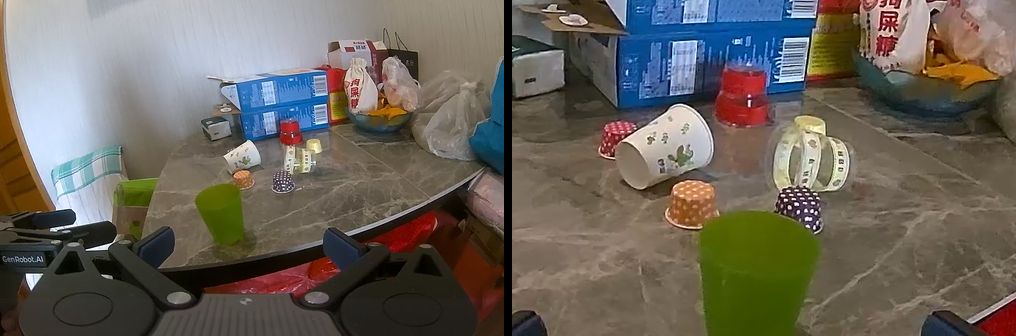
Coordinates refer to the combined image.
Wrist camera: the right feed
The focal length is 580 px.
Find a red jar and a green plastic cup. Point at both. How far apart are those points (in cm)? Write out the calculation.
Red jar: at (743, 96), depth: about 69.6 cm
Green plastic cup: at (759, 287), depth: about 31.8 cm
Offset across the image: about 16.3 cm
Depth offset = 69.6 - 31.8 = 37.8 cm
Distance = sqrt(offset across the image^2 + depth offset^2) = sqrt(16.3^2 + 37.8^2) = 41.2 cm
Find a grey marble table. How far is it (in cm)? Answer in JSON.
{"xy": [927, 254], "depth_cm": 48.0}
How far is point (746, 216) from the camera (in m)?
0.363
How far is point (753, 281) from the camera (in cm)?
31.6
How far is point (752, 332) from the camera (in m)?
0.337
